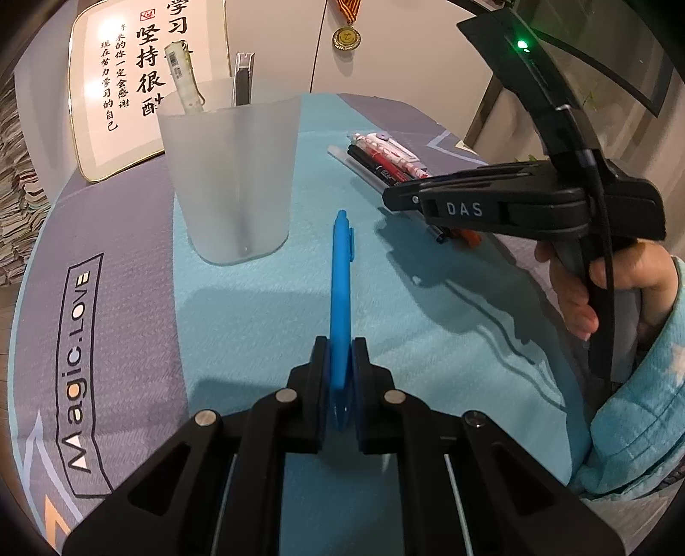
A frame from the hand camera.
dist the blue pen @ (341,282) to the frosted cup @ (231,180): 3in
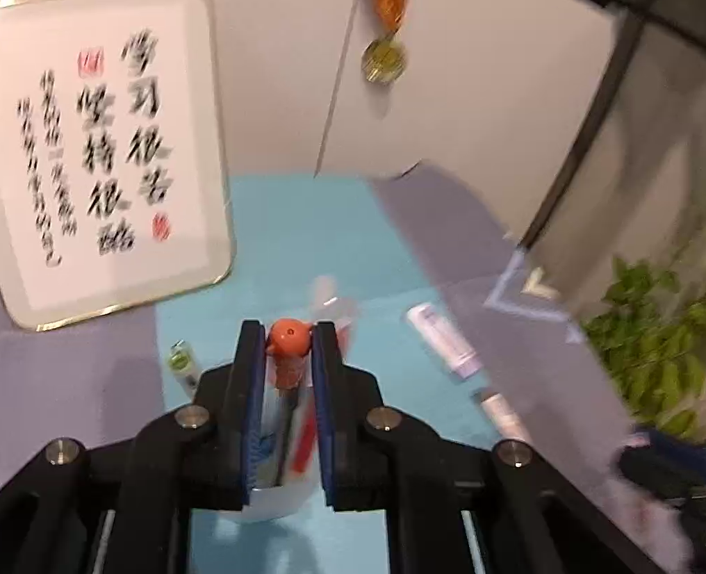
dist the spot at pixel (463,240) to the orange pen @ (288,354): 15in
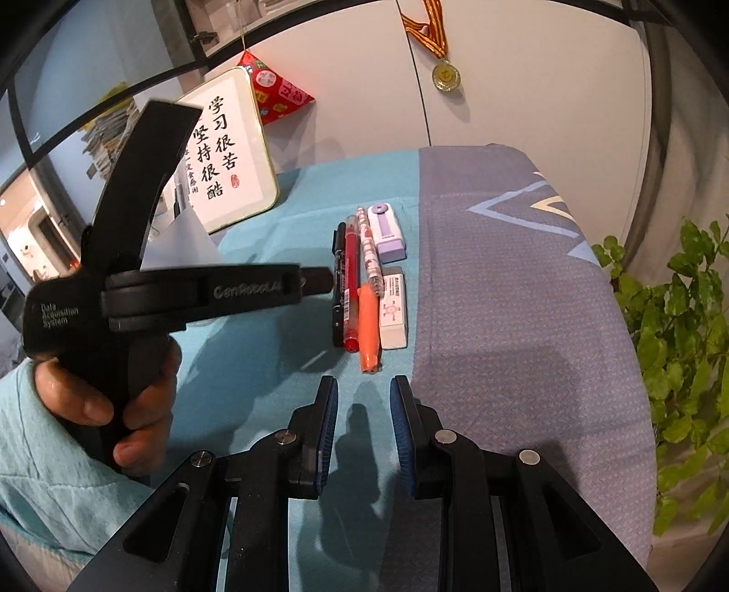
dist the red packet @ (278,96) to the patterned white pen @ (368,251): 19in
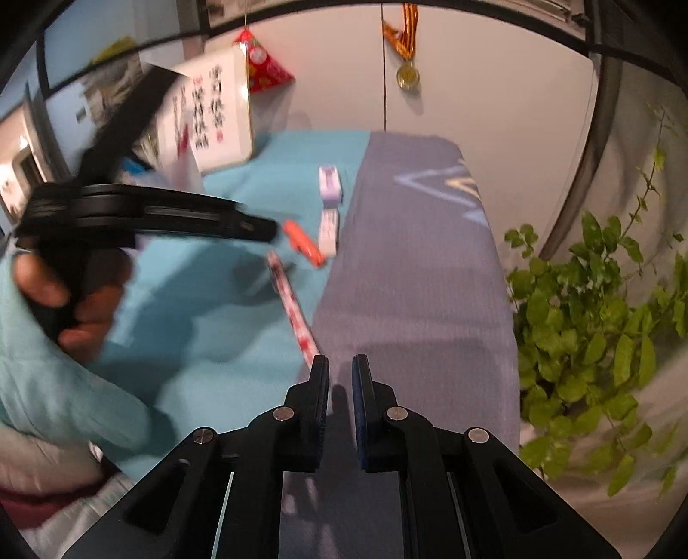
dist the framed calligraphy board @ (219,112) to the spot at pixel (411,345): 18in
